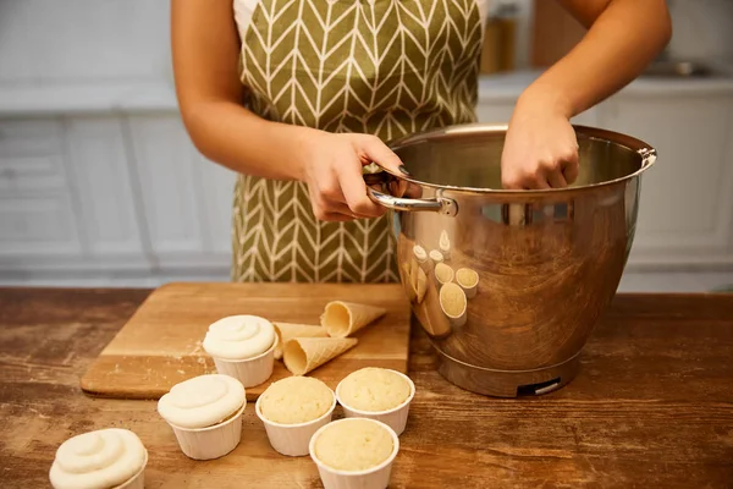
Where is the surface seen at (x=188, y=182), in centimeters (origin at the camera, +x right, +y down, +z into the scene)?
(-78, -27, 283)

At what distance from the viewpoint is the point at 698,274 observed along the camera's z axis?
2900 millimetres

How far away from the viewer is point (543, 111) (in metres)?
0.83

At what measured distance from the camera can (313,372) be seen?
91cm

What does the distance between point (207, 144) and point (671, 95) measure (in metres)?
2.09

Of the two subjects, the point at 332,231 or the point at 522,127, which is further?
the point at 332,231

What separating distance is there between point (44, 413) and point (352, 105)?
645mm

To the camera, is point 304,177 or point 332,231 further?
point 332,231

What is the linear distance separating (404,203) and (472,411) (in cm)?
29

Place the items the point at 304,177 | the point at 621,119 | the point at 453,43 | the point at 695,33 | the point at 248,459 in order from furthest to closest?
1. the point at 695,33
2. the point at 621,119
3. the point at 453,43
4. the point at 304,177
5. the point at 248,459

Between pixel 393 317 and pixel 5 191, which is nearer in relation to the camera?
pixel 393 317

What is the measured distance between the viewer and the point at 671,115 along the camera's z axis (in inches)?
101

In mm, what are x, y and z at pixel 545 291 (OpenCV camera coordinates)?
(202, 53, 730)

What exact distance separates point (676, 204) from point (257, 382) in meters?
2.39

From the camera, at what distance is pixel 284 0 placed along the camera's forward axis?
1.04 meters

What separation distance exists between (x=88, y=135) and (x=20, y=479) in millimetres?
2299

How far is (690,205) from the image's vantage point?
2.75 meters

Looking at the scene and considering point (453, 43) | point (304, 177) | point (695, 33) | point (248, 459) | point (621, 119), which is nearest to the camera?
point (248, 459)

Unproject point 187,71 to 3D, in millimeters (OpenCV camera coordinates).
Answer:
(-297, -287, 1072)

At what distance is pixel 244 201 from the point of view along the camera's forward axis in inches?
48.6

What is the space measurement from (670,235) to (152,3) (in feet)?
8.54

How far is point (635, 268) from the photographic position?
2.92 meters

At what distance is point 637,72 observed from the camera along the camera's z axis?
1007mm
